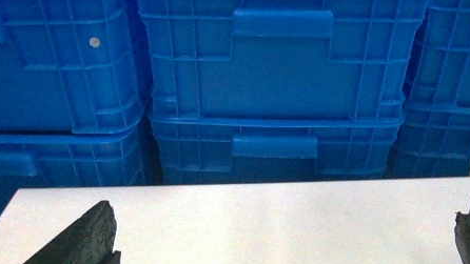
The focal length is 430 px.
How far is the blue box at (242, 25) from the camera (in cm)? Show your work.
Real span ≈ 29.0 cm
Edge pixels: (145, 25), (418, 25)
Span in the image = 418 - 145 = 273 px
Distance = focal length * real span / span in the image = 430 * 29.0 / 273 = 45.7 cm
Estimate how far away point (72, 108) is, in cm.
45.7
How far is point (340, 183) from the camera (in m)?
0.492
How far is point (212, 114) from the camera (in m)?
0.509
